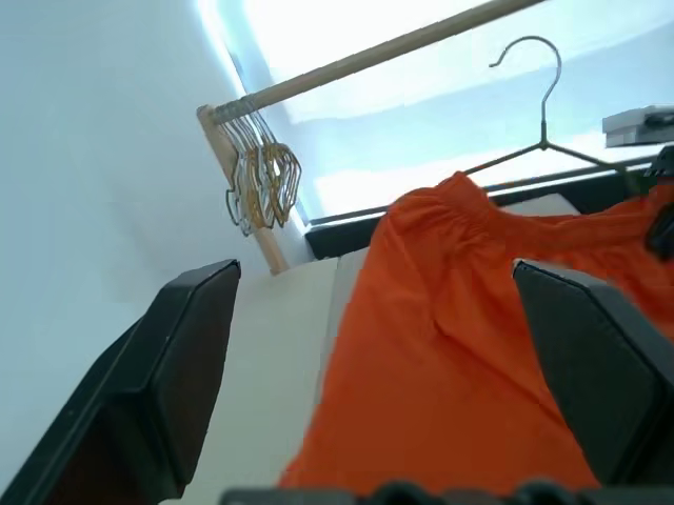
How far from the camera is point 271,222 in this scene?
640 millimetres

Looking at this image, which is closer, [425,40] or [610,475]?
[610,475]

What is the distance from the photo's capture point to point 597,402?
7.5cm

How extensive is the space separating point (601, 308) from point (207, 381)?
76 millimetres

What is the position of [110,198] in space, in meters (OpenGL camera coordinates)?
(-0.415, 0.101, -0.756)

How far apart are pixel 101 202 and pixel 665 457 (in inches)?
32.62

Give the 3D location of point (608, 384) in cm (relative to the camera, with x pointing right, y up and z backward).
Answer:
(4.9, -2.4, -7.2)

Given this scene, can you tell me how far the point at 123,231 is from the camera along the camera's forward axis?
762 mm

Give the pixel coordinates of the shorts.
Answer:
[443, 347]

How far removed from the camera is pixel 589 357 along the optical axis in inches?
3.05

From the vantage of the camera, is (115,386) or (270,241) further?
(270,241)

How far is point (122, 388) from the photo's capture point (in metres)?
0.06

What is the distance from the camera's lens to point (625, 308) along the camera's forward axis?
0.07 metres

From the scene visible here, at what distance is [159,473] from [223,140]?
696 millimetres

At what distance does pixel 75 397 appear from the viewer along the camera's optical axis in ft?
0.20

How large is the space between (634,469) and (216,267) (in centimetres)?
8.8

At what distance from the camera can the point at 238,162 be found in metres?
0.71

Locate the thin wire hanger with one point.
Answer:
(543, 133)
